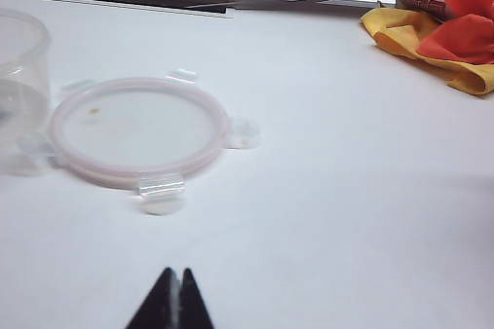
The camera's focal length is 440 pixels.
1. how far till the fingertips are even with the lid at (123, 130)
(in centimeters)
approximately 26 centimeters
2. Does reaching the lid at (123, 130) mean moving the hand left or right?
left
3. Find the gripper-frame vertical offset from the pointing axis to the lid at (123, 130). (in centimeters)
15 centimeters down
